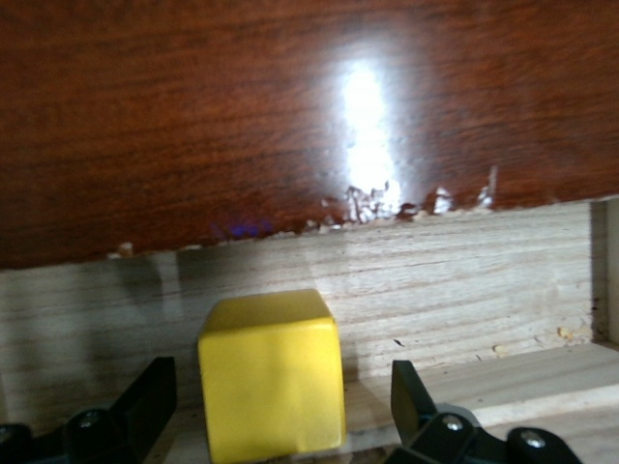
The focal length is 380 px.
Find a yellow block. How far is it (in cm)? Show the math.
Position in the image: (269, 355)
Edges: (203, 383), (340, 368)
Size in pixels = √((340 − 203)² + (383 − 368)²) = 138 px
Real size ≈ 4.9 cm
Distance = focal length × real size / size in pixels = 380 × 4.9 / 138 = 13.5 cm
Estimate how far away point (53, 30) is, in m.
0.082
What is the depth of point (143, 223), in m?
0.087
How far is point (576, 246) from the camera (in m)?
0.197
